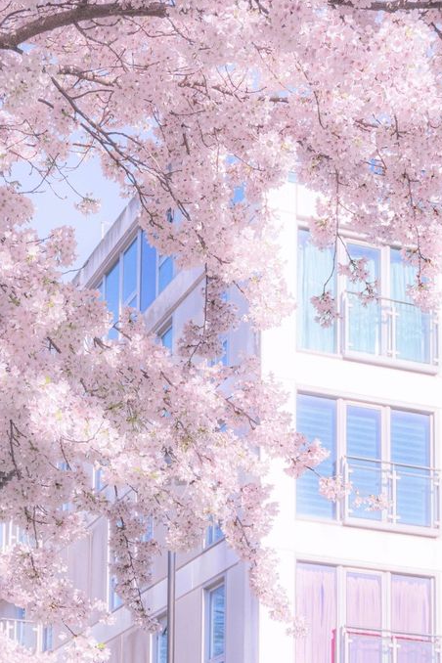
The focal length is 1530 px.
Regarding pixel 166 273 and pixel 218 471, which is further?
pixel 166 273

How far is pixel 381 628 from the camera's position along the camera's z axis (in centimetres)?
2274

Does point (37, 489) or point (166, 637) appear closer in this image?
point (37, 489)

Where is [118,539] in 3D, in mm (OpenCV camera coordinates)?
(-671, 1365, 10009)

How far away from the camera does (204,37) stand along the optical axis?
7.15 meters

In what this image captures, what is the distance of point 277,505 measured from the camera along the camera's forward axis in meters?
10.5

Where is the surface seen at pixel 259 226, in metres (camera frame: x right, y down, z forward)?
(0.25, -0.68, 9.87)

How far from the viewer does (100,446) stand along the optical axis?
769cm

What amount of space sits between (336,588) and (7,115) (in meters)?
14.2

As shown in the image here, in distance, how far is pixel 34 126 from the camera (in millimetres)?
8558

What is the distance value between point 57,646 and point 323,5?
2936 cm

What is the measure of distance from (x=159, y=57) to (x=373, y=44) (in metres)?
1.48

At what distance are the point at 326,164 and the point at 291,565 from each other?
47.1 ft

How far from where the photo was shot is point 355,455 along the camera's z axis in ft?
76.8

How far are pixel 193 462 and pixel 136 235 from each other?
22247mm

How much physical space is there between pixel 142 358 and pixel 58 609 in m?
1.60

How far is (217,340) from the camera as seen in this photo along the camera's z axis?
10.5m

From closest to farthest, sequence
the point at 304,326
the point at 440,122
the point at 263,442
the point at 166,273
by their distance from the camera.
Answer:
the point at 440,122 → the point at 263,442 → the point at 304,326 → the point at 166,273

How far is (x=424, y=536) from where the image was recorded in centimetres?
2349

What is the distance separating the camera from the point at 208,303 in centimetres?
1058

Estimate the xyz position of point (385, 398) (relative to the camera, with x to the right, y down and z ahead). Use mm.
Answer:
(2561, 1042, 23813)

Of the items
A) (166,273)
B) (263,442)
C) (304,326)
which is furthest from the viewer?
(166,273)
